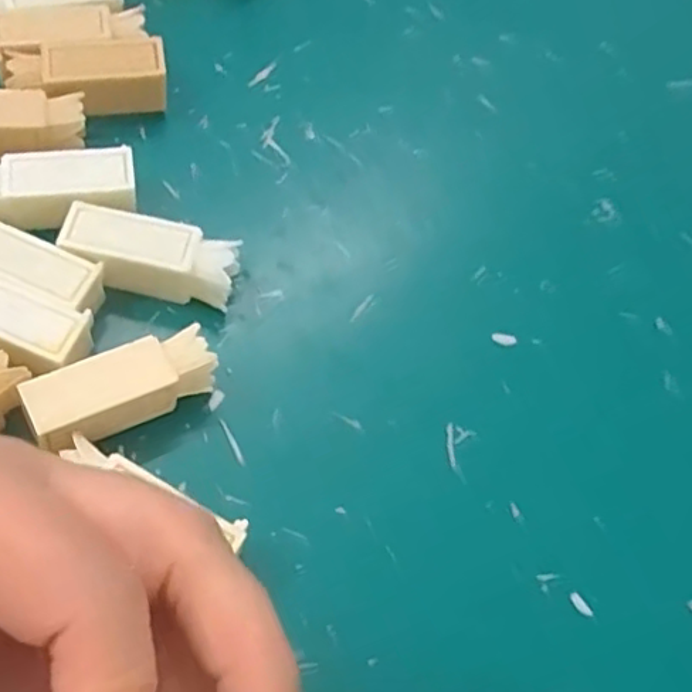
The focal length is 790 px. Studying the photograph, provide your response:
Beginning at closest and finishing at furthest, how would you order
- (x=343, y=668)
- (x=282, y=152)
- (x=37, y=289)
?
(x=343, y=668) → (x=37, y=289) → (x=282, y=152)

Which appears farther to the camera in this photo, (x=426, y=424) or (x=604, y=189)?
(x=604, y=189)

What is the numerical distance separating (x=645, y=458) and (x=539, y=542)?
1.90 inches

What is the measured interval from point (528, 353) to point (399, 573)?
0.09 meters

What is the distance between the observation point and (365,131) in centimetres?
33.6

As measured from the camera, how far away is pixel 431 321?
0.29 m

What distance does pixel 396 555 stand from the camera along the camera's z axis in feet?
0.81

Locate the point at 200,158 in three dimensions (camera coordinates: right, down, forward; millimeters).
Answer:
(-58, -72, 313)

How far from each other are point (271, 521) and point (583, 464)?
4.09 inches

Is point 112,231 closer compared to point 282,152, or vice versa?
point 112,231

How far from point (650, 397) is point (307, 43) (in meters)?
0.20

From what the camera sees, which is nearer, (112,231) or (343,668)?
(343,668)

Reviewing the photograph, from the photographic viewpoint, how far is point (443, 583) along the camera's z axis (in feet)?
0.81

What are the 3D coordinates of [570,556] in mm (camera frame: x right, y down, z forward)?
(67, 67, 257)

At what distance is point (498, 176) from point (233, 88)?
111 mm

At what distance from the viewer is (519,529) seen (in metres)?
0.26

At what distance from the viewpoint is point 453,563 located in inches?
9.80

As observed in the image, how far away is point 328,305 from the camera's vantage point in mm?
291

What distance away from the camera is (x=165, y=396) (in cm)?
24.1

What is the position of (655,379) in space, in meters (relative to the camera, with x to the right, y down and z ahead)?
(0.101, 0.014, 0.297)

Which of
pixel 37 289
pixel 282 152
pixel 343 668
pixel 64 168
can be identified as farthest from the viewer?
pixel 282 152

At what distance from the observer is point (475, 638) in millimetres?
238

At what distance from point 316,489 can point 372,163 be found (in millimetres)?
139
